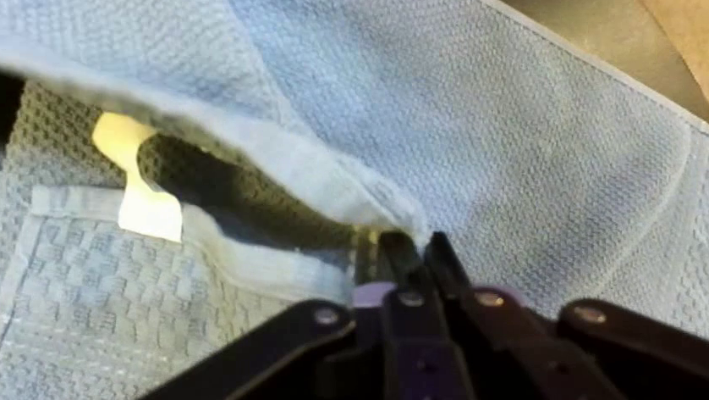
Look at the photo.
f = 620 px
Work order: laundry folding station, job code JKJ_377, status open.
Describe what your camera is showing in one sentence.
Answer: Dark gripper fingers are at the edge of a folded, textured blue-grey towel, with a bright pale-yellow shape on the left and a brownish surface at the top right.
In this photo, does point column 319, row 67 lie less than 20 centimetres from the point the shot was taken from?
Answer: Nope
For this image, determine the depth of the towel at column 472, row 118. A rough figure will do. Spell it out.
Answer: Thirty-five centimetres
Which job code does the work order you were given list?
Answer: JKJ_377
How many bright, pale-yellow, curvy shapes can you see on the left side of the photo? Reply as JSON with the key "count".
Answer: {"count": 1}
point column 574, row 219 or point column 655, row 4 nearer to camera
Answer: Point column 574, row 219
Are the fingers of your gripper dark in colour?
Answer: Yes, they are dark.
